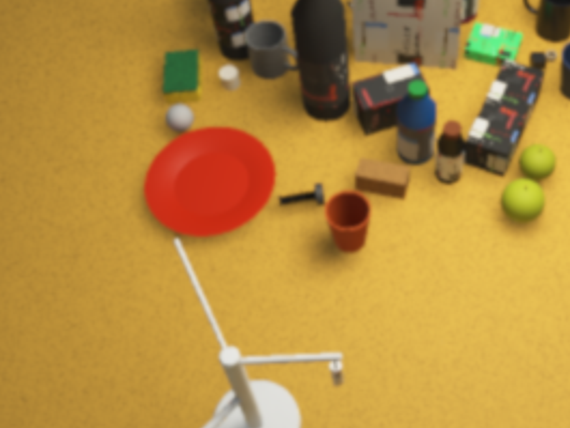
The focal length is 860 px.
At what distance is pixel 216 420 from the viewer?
1101 mm

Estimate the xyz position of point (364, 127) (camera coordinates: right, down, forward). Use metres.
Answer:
(0.139, -0.150, 1.487)

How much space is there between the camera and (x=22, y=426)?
1.29m

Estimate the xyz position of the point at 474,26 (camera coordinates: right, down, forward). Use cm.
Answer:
(35.5, -35.0, 157.8)

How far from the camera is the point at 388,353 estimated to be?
50.82 inches

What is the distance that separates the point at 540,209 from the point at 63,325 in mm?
772

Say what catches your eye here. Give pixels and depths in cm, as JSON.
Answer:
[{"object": "cup", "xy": [349, 216], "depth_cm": 138.8}]

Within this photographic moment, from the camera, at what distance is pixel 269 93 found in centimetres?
158.1

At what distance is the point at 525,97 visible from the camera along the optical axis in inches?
56.33

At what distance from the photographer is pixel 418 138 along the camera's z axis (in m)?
1.40

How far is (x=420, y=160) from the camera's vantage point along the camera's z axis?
1.45m

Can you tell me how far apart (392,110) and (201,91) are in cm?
36.6

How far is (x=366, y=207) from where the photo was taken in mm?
1340

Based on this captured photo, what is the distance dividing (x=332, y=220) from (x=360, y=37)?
0.38 meters
